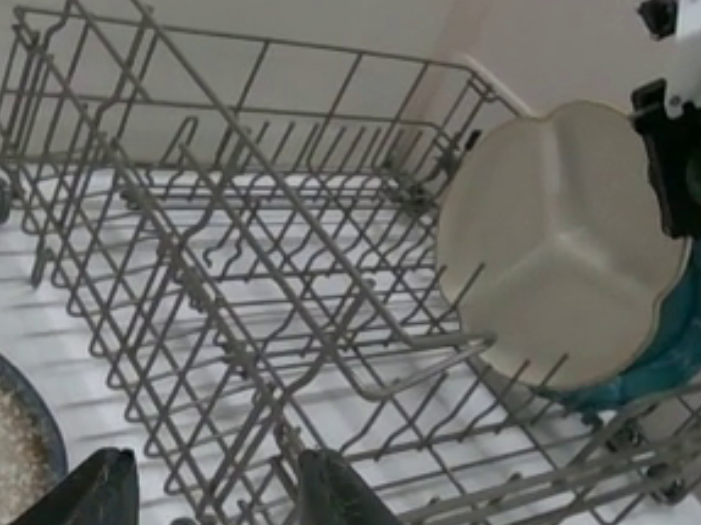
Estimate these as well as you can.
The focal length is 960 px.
Prompt: What's the camera's distance to the spot at pixel [594, 177]? (in centimetres) Round it.
Response: 72 cm

Prompt: Compare the depth of the spot at pixel [37, 355] and the spot at pixel [450, 406]. Which is farther?
Response: the spot at pixel [450, 406]

Prompt: Depth to the spot at pixel [504, 455], please. (in centimetres) Round it.
Response: 78 cm

